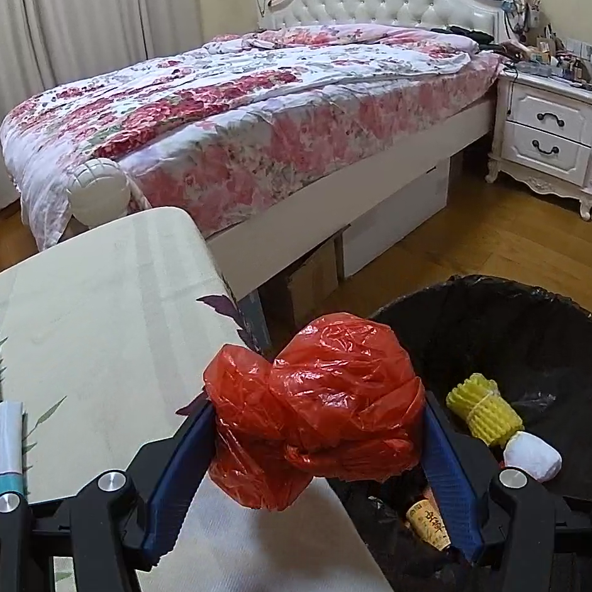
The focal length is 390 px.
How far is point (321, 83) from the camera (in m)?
0.758
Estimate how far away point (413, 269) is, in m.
1.223
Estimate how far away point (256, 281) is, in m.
0.833
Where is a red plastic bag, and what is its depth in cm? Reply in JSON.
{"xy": [335, 408], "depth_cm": 9.5}
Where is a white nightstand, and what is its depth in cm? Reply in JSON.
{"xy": [552, 127], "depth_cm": 125.9}
